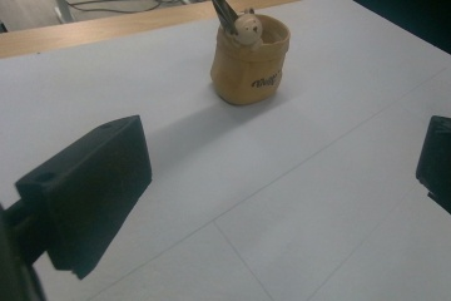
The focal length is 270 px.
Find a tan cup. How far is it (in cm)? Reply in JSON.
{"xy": [246, 72], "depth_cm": 28.5}
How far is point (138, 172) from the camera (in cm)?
8.0
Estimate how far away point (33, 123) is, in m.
0.255
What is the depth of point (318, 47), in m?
0.447
